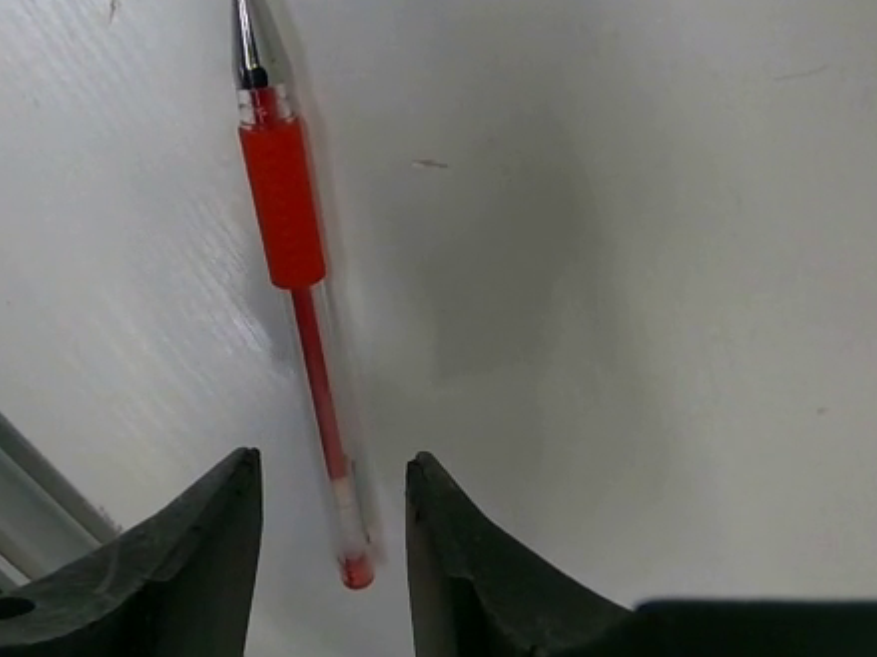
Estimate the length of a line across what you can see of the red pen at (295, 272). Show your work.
True size ≈ 1.0 cm
Edge pixels: (269, 278), (324, 267)
Apparent size = sqrt((324 - 269)^2 + (278 - 267)^2) = 56 px
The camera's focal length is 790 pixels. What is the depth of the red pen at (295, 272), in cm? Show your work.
Depth = focal length * true size / apparent size = 790 * 1.0 / 56 = 14.1 cm
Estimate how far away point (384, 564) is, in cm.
19.5
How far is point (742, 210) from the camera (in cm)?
14.0
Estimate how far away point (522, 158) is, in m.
0.137
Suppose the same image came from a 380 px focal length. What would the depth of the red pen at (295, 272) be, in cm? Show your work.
Depth = focal length * true size / apparent size = 380 * 1.0 / 56 = 6.8 cm
